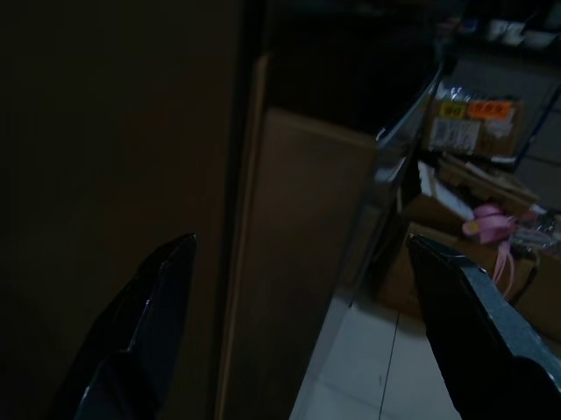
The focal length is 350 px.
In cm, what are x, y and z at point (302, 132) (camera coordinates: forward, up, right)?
(16.4, 3.7, 1.0)

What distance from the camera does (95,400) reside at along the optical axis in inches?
2.36

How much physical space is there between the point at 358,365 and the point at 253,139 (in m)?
0.83

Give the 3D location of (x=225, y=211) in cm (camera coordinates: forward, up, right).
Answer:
(21.2, 0.0, -3.4)

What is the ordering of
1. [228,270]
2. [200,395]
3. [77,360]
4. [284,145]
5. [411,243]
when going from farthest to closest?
[200,395] → [228,270] → [284,145] → [411,243] → [77,360]

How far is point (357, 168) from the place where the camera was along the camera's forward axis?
160mm

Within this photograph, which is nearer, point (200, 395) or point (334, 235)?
point (334, 235)

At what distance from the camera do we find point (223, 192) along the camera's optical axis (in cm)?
20.7

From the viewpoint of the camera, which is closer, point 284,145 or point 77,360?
point 77,360

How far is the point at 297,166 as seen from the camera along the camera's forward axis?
0.17m

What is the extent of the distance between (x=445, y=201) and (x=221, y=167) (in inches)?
32.99

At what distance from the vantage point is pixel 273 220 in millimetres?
194

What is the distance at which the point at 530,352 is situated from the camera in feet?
0.21

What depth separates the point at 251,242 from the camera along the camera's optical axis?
0.21 m

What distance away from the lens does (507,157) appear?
971 mm

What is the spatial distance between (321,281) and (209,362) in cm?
15.4

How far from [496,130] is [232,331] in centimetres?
95.8

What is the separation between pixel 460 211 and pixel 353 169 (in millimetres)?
842

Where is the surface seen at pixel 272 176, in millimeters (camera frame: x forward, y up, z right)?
(181, 18, -5)

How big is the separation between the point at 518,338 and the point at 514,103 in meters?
1.07

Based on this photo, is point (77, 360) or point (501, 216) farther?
point (501, 216)

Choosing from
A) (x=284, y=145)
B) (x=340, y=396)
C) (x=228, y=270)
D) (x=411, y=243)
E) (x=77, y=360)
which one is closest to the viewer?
(x=77, y=360)

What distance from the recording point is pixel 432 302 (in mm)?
91
